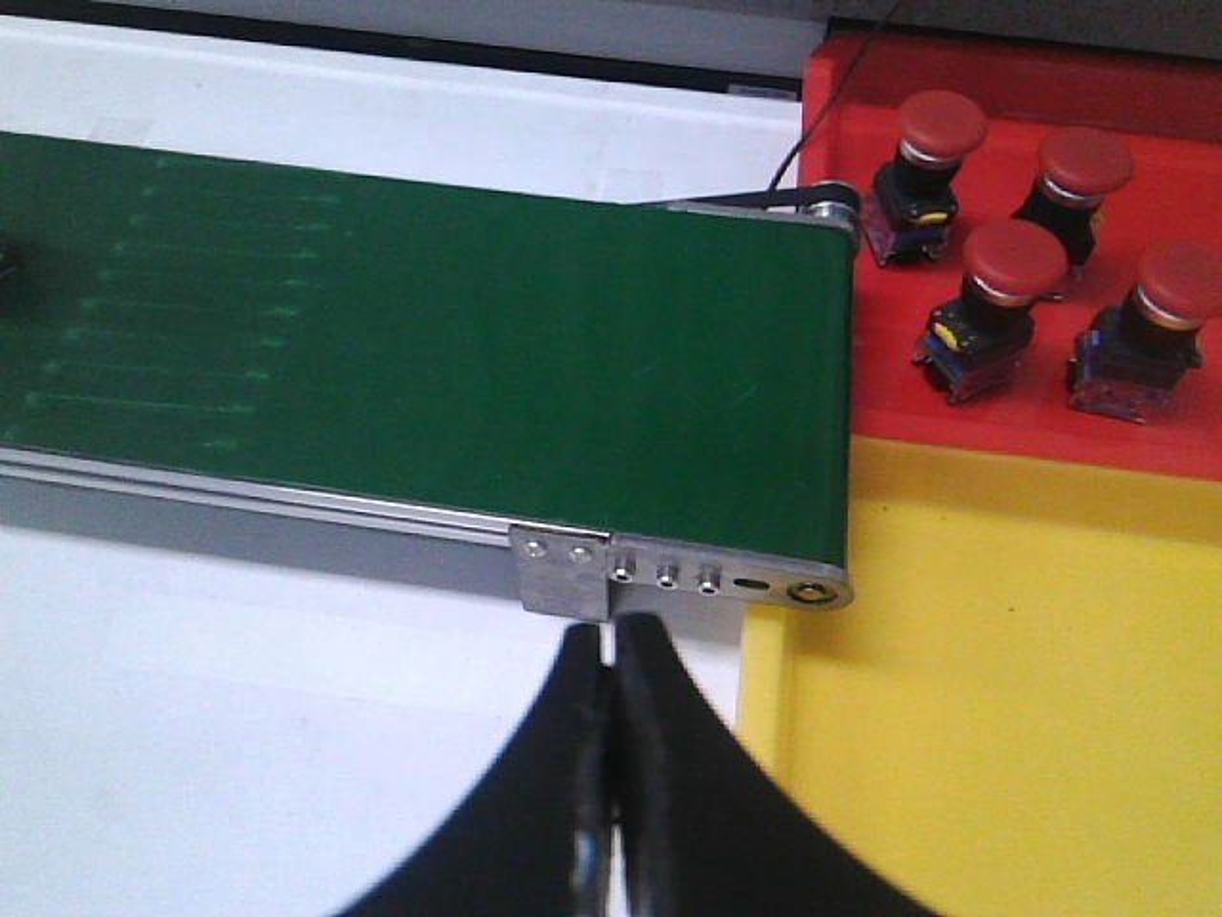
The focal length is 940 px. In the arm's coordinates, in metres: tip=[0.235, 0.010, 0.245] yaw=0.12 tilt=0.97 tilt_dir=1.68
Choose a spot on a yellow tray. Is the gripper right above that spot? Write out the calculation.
Yellow tray: at (999, 725)
Where the gripper would land: below the image
Gap right in the image ~ 0.136 m
Gap up in the image ~ 0.069 m
Image right, in the arm's axes = (cos(yaw), sin(yaw)) = (cos(0.12), sin(0.12)) = (0.993, 0.120)
Image up, in the arm's axes = (-sin(yaw), cos(yaw)) = (-0.120, 0.993)
Move = gap right * image right + gap up * image up = 0.136 * (0.993, 0.120) + 0.069 * (-0.120, 0.993) = (0.127, 0.085) m
Target = tip + move = (0.235, 0.010) + (0.127, 0.085) = (0.362, 0.095) m
Length of the move = sqrt(0.127**2 + 0.085**2) = 0.153 m
Lined up (within 0.02 m)? 0.153 >= 0.02, so no
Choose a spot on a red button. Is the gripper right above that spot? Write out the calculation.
Red button: at (944, 123)
Where the gripper would land: below the image
Gap right in the image ~ 0.141 m
Gap up in the image ~ 0.295 m
Image right, in the arm's axes = (cos(yaw), sin(yaw)) = (cos(0.12), sin(0.12)) = (0.993, 0.120)
Image up, in the arm's axes = (-sin(yaw), cos(yaw)) = (-0.120, 0.993)
Move = gap right * image right + gap up * image up = 0.141 * (0.993, 0.120) + 0.295 * (-0.120, 0.993) = (0.105, 0.310) m
Target = tip + move = (0.235, 0.010) + (0.105, 0.310) = (0.340, 0.320) m
Length of the move = sqrt(0.105**2 + 0.310**2) = 0.327 m
Lined up (within 0.02 m)? 0.327 >= 0.02, so no
